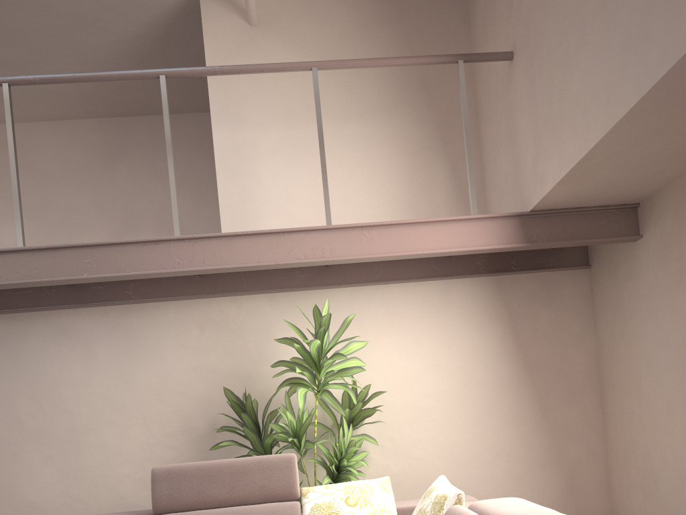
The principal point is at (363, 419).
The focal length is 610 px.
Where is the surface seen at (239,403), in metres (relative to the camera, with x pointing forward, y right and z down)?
(3.84, -0.79, -0.10)

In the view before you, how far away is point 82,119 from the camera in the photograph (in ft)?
19.4

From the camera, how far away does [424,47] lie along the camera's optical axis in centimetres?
441

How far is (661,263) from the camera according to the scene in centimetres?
349

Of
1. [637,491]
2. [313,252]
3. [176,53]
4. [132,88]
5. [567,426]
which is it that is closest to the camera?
[313,252]

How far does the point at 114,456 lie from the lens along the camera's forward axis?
4139 millimetres

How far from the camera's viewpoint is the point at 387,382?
4.28 meters

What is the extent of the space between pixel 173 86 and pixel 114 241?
9.51ft

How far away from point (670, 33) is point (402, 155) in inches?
96.7

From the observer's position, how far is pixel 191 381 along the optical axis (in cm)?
418

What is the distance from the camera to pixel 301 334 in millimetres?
3589

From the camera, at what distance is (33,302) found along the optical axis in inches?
161

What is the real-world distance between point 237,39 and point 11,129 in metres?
1.76

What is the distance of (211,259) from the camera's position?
11.5ft

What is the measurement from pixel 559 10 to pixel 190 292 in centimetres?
271

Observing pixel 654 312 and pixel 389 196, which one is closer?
pixel 654 312

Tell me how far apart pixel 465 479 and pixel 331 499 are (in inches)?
55.8

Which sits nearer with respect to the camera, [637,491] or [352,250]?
[352,250]

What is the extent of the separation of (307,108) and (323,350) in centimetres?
195

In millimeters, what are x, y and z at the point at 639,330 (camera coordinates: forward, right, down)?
(3793, 1723, -555)

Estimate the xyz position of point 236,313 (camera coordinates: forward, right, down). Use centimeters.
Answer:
(421, -88, -74)

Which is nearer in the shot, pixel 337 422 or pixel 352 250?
pixel 352 250

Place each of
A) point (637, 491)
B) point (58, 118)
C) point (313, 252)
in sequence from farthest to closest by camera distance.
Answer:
point (58, 118)
point (637, 491)
point (313, 252)
